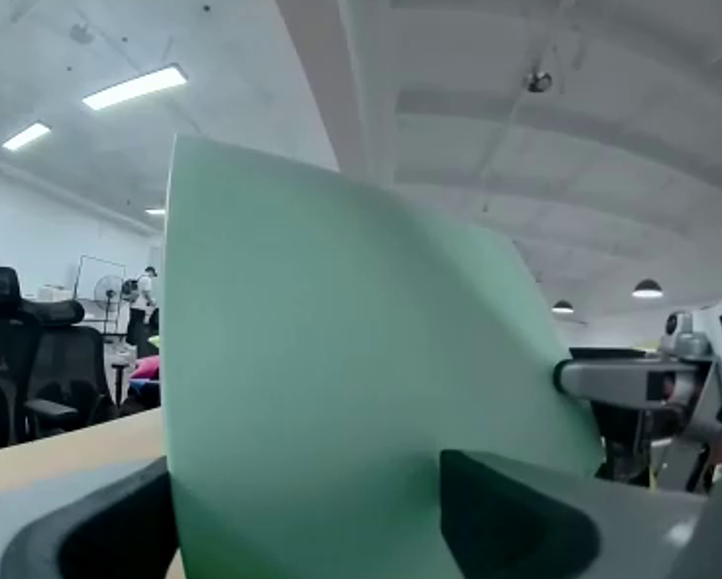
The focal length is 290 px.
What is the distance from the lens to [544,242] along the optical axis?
578.1 cm

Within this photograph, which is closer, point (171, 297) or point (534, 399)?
point (171, 297)

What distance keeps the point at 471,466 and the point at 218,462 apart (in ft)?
0.250

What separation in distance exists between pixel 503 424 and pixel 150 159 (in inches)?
241.00

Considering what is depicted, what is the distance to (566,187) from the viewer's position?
417.9cm

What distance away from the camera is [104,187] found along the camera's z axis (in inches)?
174.38

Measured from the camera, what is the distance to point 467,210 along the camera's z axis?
5.546 meters

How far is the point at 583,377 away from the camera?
17.7 centimetres

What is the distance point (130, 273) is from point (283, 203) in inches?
285.64

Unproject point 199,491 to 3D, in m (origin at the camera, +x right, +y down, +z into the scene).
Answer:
(-0.042, 0.055, 0.061)

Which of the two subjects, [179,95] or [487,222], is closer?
[179,95]

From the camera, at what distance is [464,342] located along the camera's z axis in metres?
0.139

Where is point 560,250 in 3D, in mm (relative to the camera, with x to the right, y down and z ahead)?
(4292, -878, 5913)

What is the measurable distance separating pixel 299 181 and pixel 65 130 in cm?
592.8

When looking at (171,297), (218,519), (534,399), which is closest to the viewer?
(218,519)

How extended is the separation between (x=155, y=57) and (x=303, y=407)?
395.4cm

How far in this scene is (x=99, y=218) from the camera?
14.929 feet

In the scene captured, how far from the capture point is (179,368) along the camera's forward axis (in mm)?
75

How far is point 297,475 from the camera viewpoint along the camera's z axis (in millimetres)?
78

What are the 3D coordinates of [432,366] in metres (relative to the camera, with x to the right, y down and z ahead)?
(0.031, 0.032, 0.123)

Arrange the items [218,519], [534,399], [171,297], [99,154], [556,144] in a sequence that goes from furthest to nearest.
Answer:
[99,154]
[556,144]
[534,399]
[171,297]
[218,519]

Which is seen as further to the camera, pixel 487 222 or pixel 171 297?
pixel 487 222

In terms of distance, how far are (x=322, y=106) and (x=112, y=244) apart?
6.075m
